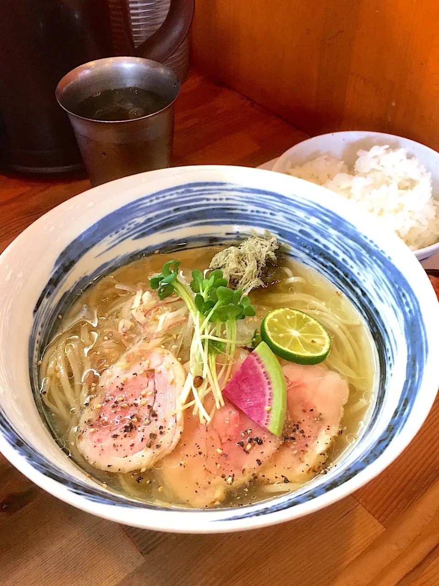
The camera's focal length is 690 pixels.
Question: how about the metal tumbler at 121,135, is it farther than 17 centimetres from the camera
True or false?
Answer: true

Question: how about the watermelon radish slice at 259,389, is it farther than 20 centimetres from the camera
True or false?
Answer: true

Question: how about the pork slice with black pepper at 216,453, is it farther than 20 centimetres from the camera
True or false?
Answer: true

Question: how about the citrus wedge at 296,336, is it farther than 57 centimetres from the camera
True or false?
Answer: false

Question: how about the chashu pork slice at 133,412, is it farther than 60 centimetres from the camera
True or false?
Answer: false

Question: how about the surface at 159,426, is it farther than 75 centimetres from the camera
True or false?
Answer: false

